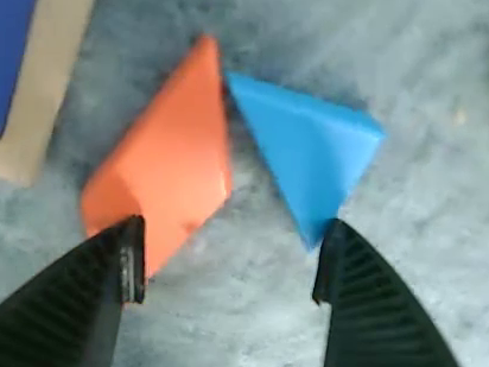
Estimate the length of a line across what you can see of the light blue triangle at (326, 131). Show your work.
Physical size ≈ 2.3 cm
Endpoints: (265, 162), (365, 113)
Apparent size = √((365 - 265)² + (162 - 113)²) = 111 px
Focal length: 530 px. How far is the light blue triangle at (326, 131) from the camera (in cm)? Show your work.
Distance from the camera = focal length × physical size / apparent size = 530 × 2.3 / 111 = 11.0 cm
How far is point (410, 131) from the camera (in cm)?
11.7
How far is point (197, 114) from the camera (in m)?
0.11
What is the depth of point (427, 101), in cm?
11.4
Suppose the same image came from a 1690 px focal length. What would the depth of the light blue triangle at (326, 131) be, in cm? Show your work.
Distance from the camera = focal length × physical size / apparent size = 1690 × 2.3 / 111 = 35.0 cm
